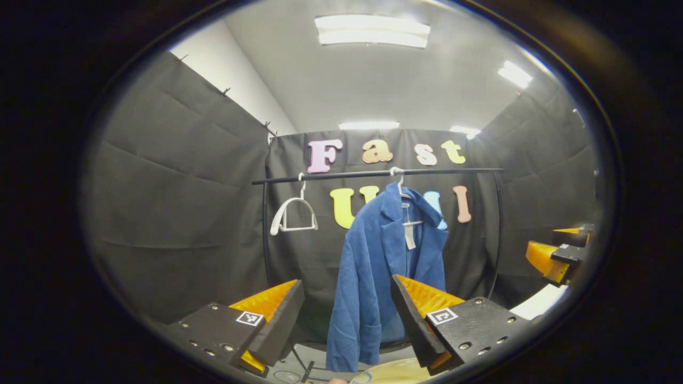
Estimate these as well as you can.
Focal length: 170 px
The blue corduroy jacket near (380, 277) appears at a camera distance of 362 mm.
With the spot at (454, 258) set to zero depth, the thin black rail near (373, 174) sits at -288 mm.
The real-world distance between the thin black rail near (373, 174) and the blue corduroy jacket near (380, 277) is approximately 342 mm.
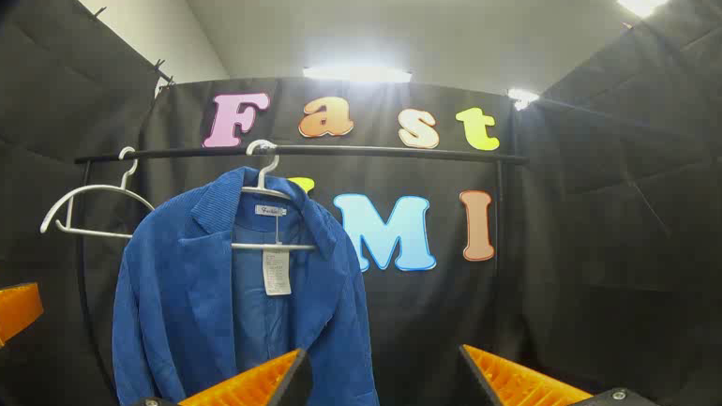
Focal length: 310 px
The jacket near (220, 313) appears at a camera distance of 351 mm.
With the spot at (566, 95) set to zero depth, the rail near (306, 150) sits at -481 mm.
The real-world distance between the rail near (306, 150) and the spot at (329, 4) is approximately 2083 mm.
